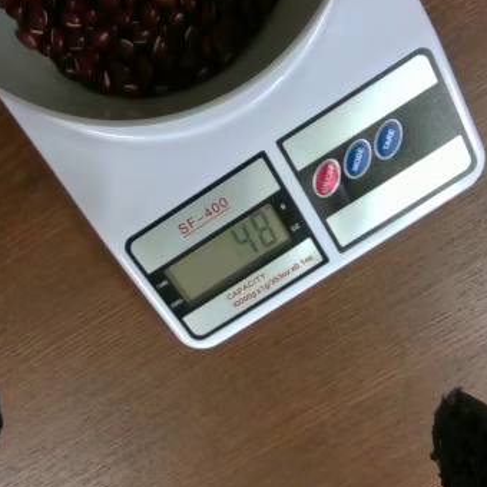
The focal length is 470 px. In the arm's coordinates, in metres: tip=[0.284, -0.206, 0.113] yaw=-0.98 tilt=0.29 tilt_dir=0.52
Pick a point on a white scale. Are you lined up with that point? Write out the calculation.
White scale: pixel (239, 195)
Going straight down, the gripper lands at: (218, 286)
Offset right in the picture: about 0.008 m
Offset up in the picture: about 0.039 m
Picture right, in the arm's axes = (cos(yaw), sin(yaw)) = (cos(-0.98), sin(-0.98)) = (0.557, -0.830)
Picture up, in the arm's axes = (-sin(yaw), cos(yaw)) = (0.830, 0.557)
Move = offset right * picture right + offset up * picture up = 0.008 * (0.557, -0.830) + 0.039 * (0.830, 0.557) = (0.037, 0.015) m
New position = tip + move = (0.284, -0.206) + (0.037, 0.015) = (0.321, -0.191) m
Distance to move = sqrt(0.037^2 + 0.015^2) = 0.040 m
Lined up (within 0.02 m)? 0.040 >= 0.02, so no
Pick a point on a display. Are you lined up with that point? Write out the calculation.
Display: pixel (255, 238)
Going straight down, the gripper lands at: (218, 286)
Offset right in the picture: about 0.015 m
Offset up in the picture: about 0.021 m
Picture right, in the arm's axes = (cos(yaw), sin(yaw)) = (cos(-0.98), sin(-0.98)) = (0.557, -0.830)
Picture up, in the arm's axes = (-sin(yaw), cos(yaw)) = (0.830, 0.557)
Move = offset right * picture right + offset up * picture up = 0.015 * (0.557, -0.830) + 0.021 * (0.830, 0.557) = (0.026, -0.001) m
New position = tip + move = (0.284, -0.206) + (0.026, -0.001) = (0.310, -0.207) m
Distance to move = sqrt(0.026^2 + (-0.001)^2) = 0.026 m
Lined up (within 0.02 m)? 0.026 >= 0.02, so no
